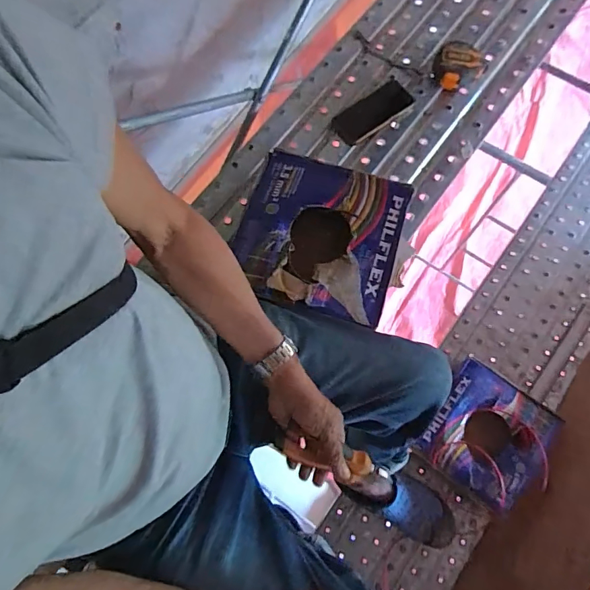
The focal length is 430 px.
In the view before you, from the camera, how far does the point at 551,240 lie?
1221 mm

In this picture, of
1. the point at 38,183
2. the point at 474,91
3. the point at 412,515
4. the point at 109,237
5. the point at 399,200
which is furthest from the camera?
the point at 412,515

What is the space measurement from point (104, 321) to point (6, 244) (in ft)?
0.302

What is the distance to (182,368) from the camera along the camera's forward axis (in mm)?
430

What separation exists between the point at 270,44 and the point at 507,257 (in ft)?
2.990

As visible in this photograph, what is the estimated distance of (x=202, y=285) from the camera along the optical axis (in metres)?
0.517

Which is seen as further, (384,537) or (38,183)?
(384,537)

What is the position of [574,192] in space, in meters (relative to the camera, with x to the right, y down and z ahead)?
(0.811, -0.298, 1.254)

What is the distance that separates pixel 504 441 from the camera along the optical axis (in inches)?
42.70

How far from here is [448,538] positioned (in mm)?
968

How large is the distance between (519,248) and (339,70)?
71.2cm

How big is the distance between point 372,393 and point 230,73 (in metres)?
0.968

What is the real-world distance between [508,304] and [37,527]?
1186 millimetres

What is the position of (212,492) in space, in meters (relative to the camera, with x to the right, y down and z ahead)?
(-0.112, 0.267, 0.585)

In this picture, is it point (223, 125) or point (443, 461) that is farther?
point (223, 125)

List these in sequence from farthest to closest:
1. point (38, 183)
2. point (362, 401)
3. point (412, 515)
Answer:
point (412, 515)
point (362, 401)
point (38, 183)

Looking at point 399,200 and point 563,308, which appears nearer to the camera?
point 399,200

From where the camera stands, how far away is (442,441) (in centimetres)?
100.0

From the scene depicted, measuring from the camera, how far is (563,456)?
3.322 ft

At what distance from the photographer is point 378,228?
0.715 m

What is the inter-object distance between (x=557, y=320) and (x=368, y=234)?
742 millimetres

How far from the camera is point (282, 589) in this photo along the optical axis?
0.546 m

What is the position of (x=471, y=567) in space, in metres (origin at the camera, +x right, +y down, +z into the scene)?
(0.420, 0.647, 1.028)
